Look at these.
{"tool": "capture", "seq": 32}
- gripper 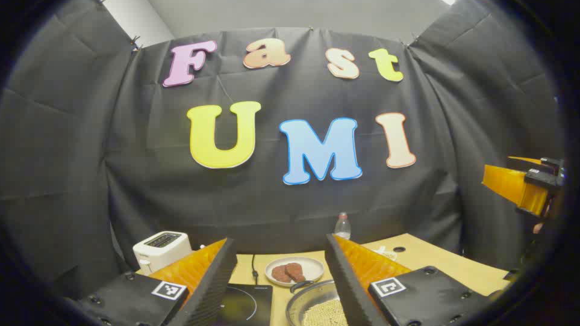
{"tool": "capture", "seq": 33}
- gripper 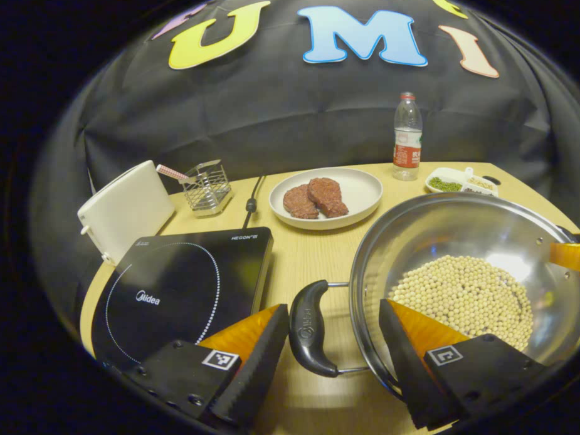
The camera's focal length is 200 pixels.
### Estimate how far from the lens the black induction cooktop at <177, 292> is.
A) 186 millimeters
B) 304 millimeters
A

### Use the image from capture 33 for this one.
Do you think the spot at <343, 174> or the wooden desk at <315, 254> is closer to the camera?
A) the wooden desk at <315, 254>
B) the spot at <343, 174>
A

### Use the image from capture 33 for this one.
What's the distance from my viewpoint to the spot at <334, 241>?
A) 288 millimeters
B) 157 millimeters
A

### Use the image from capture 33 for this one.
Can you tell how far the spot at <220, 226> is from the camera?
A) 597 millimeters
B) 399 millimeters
B

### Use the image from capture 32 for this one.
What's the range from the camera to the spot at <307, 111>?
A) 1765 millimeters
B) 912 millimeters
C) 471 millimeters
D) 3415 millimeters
B

